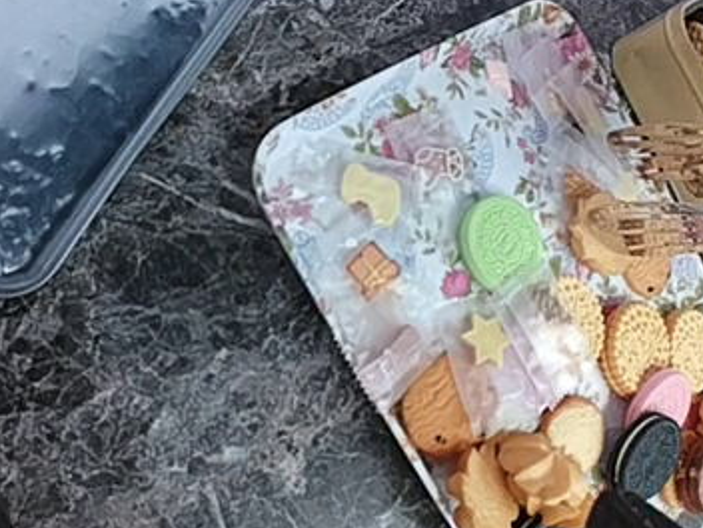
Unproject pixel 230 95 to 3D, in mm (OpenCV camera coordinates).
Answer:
(-48, -67, 265)

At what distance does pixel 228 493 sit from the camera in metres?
0.240

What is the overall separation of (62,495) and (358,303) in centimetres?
13.1

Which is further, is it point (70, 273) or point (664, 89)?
point (664, 89)

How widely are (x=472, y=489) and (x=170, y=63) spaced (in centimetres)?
20.2

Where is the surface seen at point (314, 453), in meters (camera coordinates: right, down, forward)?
(-0.013, 0.073, 0.258)

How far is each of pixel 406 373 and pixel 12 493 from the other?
15.1cm

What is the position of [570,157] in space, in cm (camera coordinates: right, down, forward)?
(10.9, -5.1, 32.8)

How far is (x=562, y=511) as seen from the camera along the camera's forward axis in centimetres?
25.9

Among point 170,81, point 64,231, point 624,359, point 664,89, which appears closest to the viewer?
point 64,231

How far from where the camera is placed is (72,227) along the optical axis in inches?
8.90

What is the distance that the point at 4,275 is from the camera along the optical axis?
214mm

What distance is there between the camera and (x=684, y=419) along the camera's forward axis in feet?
1.096

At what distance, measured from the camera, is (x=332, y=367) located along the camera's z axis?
26.6 cm

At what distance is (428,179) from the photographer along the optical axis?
0.291m

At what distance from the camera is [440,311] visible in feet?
0.935

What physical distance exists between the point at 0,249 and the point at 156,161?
0.067 metres

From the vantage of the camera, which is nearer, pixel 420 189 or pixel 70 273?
pixel 70 273

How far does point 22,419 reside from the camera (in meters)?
0.212

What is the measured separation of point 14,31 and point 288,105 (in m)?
0.114

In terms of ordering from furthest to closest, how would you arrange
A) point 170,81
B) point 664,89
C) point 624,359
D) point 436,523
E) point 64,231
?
point 664,89
point 624,359
point 436,523
point 170,81
point 64,231

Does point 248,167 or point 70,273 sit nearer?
point 70,273

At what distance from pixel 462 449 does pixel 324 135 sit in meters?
0.139
